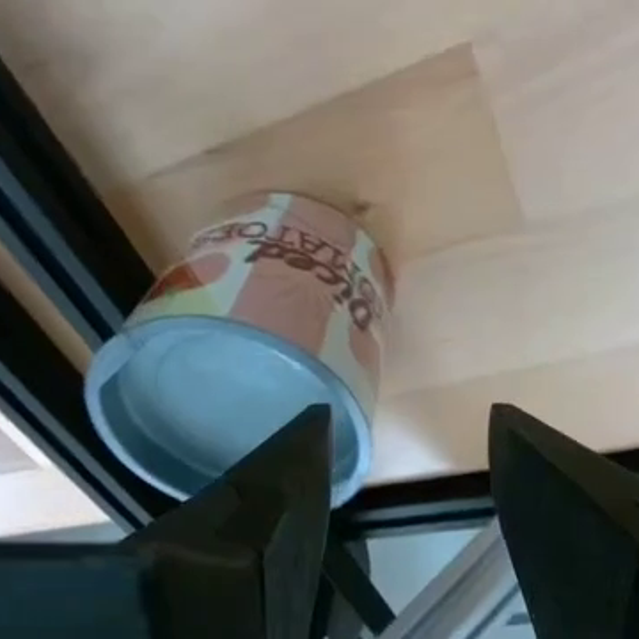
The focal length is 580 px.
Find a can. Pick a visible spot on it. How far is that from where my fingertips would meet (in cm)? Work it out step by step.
Where the fingertips would meet: pixel (408, 426), depth: about 11.0 cm
Can: pixel (304, 281), depth: about 12.7 cm
Forward = object depth - fingertip depth = 12.7 - 11.0 = 1.7 cm
Right of the fingertips: about -2.1 cm
Down from the fingertips: about -2.9 cm
Total distance = sqrt(forward^2 + right^2 + down^2) = sqrt(1.7^2 + (-2.1)^2 + (-2.9)^2) = 4.0 cm
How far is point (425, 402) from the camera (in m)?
0.198
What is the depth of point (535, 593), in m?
0.084
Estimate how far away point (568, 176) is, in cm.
14.0
